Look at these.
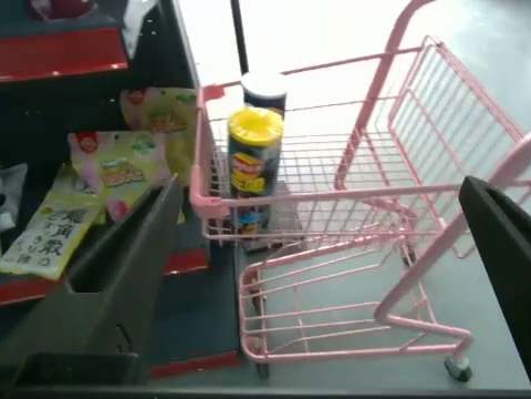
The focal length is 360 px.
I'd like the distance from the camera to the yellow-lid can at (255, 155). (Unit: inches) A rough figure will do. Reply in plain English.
It's roughly 18in from the lens.

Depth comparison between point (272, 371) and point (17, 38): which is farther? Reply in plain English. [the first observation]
The farther one is point (272, 371).

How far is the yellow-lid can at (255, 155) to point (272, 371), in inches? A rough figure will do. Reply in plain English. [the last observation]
Somewhere around 32in.

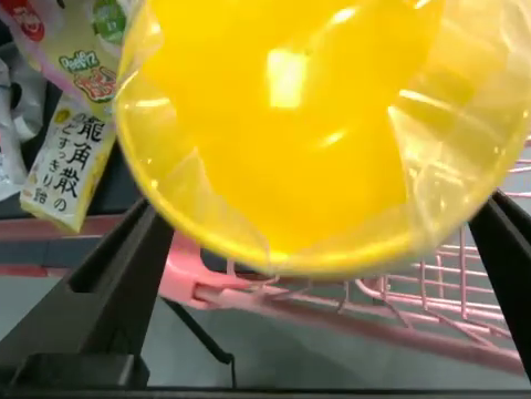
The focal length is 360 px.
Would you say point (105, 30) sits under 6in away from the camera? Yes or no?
No

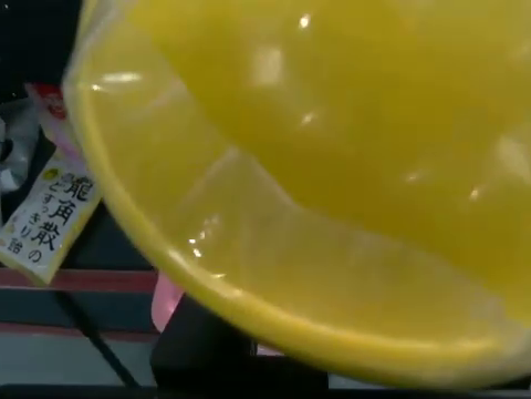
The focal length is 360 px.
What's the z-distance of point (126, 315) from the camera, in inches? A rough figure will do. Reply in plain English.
It's roughly 35in from the lens.

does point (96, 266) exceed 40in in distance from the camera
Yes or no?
No

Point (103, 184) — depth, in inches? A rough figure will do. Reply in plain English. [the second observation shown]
Approximately 19in.

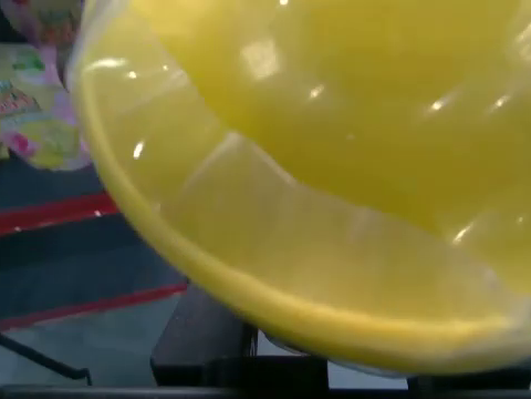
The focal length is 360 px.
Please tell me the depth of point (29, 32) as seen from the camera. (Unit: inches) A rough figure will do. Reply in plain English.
I'd estimate 24in.

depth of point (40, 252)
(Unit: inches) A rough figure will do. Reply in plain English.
It's roughly 39in from the lens.

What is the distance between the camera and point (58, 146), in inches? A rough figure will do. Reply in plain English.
Estimated at 23in.

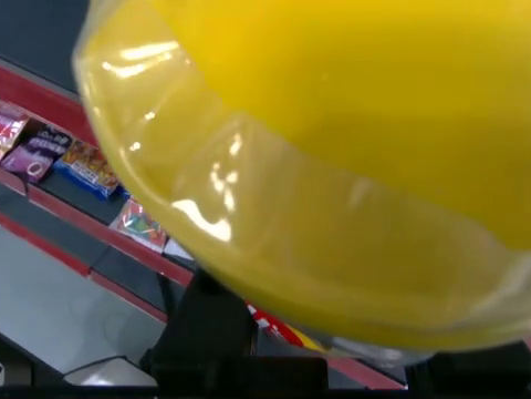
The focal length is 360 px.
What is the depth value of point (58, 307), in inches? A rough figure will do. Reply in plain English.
The depth is 46in.

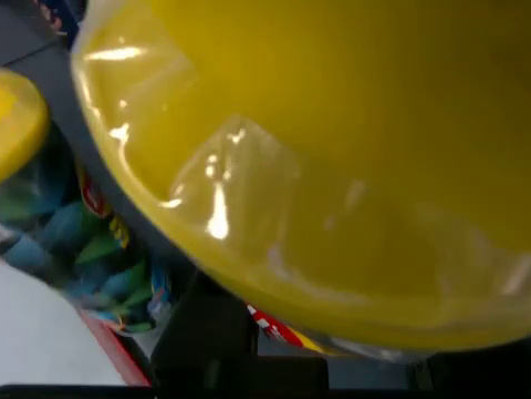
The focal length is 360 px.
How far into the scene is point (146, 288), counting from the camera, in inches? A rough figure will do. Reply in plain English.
It's about 10in away.

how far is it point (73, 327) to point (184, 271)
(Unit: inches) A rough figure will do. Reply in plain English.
Approximately 5in.

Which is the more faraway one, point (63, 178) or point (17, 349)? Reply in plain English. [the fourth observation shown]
Point (17, 349) is deeper.

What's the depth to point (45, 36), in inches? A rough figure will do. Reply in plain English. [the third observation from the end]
I'd say 24in.

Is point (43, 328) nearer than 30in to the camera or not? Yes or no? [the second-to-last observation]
No

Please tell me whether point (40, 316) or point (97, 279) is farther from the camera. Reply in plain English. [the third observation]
Point (40, 316).

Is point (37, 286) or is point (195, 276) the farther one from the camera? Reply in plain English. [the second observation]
Point (37, 286), by depth.

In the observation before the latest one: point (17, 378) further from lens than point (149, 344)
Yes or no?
No

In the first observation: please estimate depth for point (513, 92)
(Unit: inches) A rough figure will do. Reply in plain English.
It's about 77in away.

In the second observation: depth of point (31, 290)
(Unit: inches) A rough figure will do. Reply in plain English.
Maybe 46in.

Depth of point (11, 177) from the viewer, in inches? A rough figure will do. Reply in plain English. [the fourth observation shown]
It's roughly 25in from the lens.

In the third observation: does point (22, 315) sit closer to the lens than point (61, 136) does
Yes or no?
No

